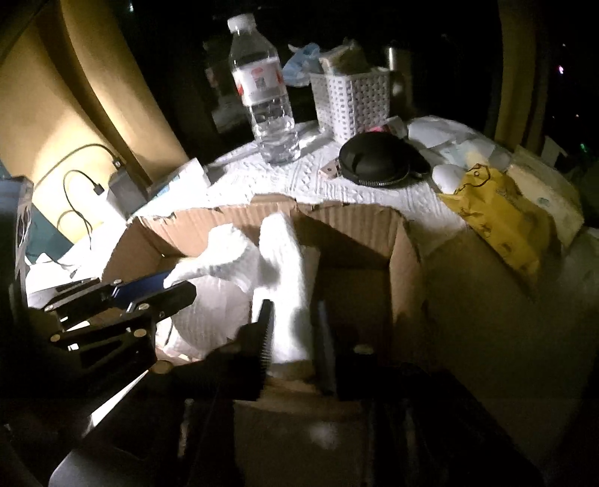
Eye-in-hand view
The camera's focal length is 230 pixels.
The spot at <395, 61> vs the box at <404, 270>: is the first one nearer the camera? No.
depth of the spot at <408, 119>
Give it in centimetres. Around 32.0 centimetres.
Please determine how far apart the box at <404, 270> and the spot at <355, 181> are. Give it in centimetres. roughly 14.0 centimetres
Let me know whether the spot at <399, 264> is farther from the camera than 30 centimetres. No.
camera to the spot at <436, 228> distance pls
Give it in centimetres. Somewhere near 20.8 centimetres.
